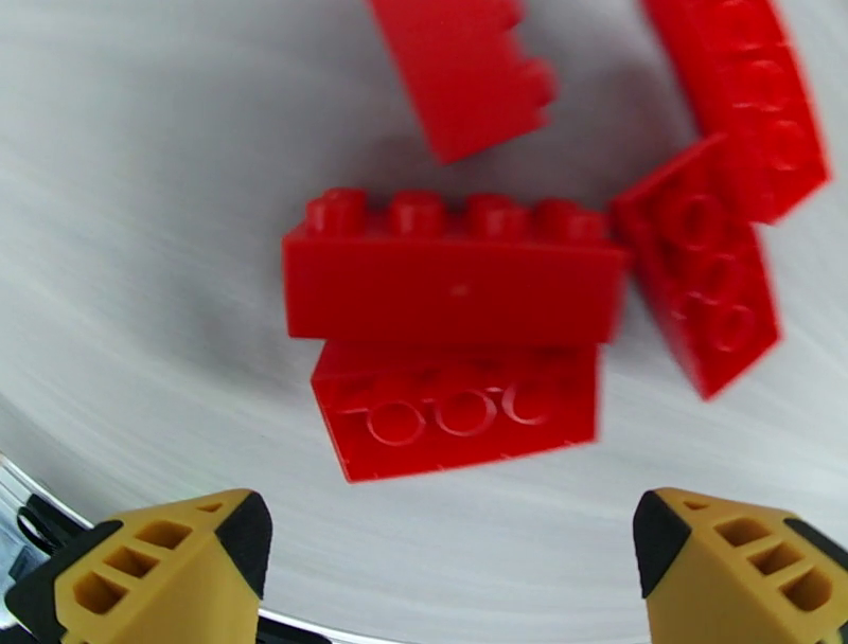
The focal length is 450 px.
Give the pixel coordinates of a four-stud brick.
column 451, row 276
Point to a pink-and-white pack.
No pink-and-white pack visible
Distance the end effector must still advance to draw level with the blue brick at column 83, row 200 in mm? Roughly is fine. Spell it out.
Not visible
